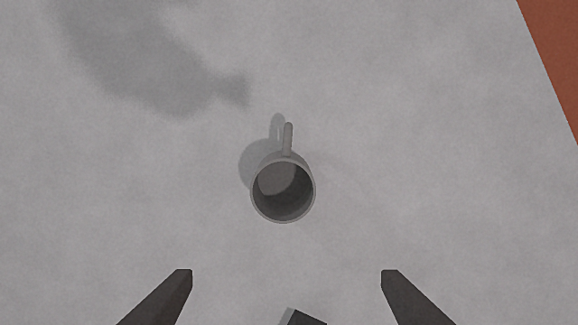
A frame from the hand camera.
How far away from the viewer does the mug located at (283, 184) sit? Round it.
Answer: approximately 49 centimetres
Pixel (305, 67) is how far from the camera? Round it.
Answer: approximately 47 centimetres
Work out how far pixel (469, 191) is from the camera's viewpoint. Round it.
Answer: approximately 49 centimetres
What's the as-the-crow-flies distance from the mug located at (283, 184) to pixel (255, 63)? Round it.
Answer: approximately 15 centimetres
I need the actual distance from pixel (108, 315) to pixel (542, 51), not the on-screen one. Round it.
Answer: approximately 123 centimetres
